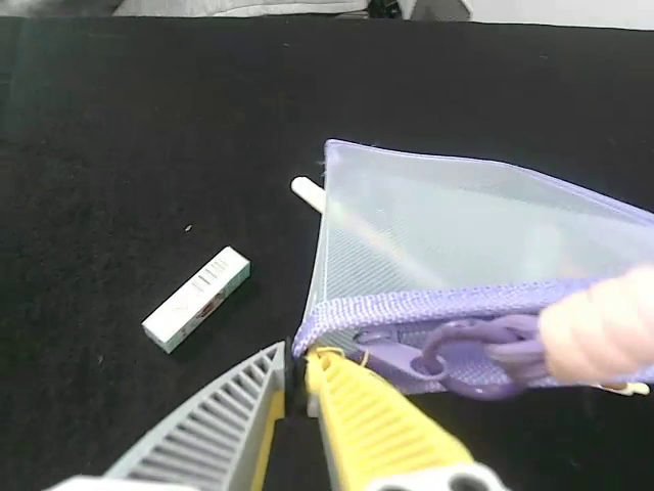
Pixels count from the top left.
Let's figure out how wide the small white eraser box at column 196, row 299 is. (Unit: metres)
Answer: 0.021 metres
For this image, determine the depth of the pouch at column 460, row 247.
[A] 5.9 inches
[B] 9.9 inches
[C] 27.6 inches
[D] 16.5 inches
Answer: B
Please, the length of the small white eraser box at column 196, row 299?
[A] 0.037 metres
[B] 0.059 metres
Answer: B
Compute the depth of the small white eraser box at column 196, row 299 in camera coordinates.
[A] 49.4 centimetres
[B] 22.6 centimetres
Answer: B
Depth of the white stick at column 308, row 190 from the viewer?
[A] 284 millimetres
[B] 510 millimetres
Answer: A
